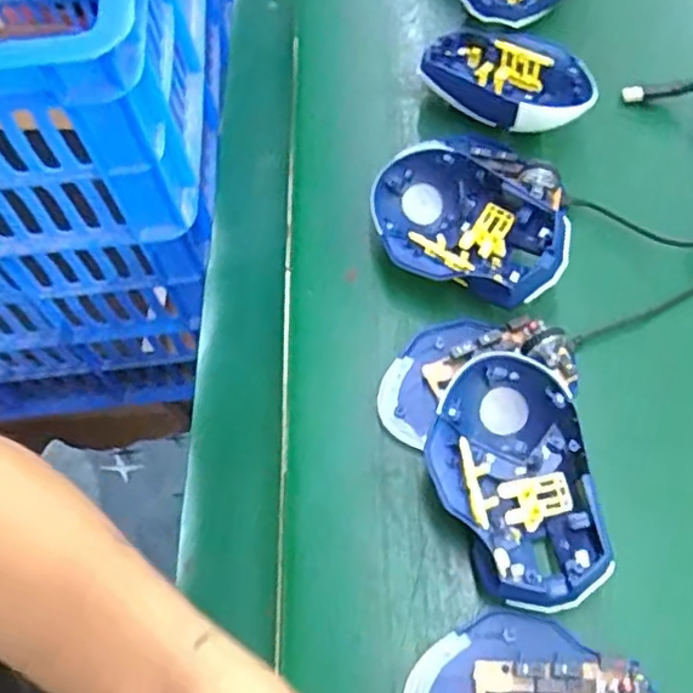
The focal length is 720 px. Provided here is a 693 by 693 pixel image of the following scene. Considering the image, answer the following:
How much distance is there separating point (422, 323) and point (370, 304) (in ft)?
0.115

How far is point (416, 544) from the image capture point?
36.8cm

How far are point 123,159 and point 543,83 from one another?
0.277m

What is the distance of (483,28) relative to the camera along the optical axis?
50.4 cm

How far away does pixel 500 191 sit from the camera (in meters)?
0.421

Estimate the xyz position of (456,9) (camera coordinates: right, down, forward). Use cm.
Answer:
(8.5, -25.6, 54.0)

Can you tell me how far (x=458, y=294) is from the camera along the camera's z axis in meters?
0.431

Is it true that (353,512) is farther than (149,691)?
Yes

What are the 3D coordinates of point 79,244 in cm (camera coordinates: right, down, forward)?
(-17.8, -6.9, 49.6)

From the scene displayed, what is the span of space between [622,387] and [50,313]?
1.382ft

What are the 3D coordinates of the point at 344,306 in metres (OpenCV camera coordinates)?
(0.000, -0.025, 0.444)

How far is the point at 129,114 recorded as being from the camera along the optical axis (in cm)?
40.3

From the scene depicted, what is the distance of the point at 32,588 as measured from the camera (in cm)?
28.2

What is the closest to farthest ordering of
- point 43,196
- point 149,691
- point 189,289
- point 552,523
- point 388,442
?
point 149,691, point 552,523, point 388,442, point 43,196, point 189,289

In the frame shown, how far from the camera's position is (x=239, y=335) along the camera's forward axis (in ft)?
1.430

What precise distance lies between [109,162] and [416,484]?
25.7 cm

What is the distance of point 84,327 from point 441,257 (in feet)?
1.047

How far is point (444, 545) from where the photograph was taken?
1.206ft

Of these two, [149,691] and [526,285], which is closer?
[149,691]

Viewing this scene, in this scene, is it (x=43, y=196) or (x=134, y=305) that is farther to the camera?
(x=134, y=305)

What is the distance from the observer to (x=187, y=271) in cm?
53.1

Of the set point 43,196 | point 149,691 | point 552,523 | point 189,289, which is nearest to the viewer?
point 149,691

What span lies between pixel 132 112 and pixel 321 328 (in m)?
0.160
